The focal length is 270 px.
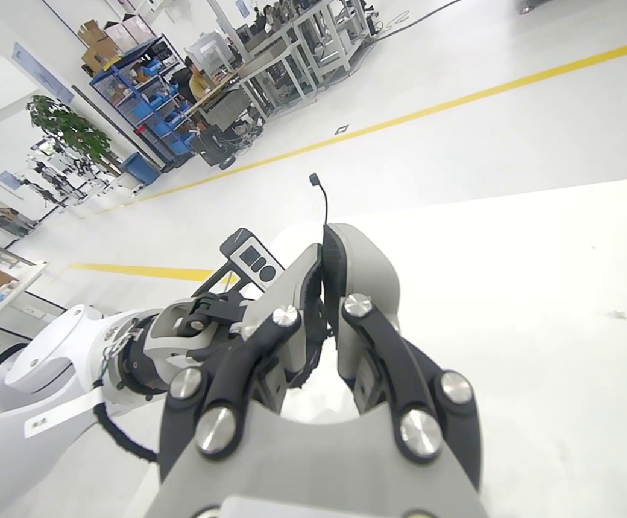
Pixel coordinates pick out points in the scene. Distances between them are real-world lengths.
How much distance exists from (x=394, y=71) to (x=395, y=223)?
295.5 centimetres

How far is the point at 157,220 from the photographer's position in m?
3.509

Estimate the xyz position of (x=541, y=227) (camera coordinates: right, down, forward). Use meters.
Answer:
(0.285, -0.040, 0.324)

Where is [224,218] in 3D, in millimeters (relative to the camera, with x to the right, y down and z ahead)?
(-839, -394, 2547)

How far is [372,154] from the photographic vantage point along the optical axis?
1.934 meters

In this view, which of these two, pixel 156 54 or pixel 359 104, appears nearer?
pixel 359 104

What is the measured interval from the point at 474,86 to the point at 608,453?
226.3 centimetres

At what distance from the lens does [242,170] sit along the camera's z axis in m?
3.125

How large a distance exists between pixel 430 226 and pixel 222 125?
4076mm

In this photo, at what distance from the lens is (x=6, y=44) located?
370.5 centimetres

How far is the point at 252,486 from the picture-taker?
0.055m

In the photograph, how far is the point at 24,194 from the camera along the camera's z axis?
5.328 m

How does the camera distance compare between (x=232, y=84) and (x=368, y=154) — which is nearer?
(x=368, y=154)

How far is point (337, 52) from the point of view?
315.5 centimetres

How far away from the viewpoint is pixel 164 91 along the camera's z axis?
4157 mm

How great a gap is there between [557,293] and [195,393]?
0.352 meters

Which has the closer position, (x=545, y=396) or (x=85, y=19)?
(x=545, y=396)
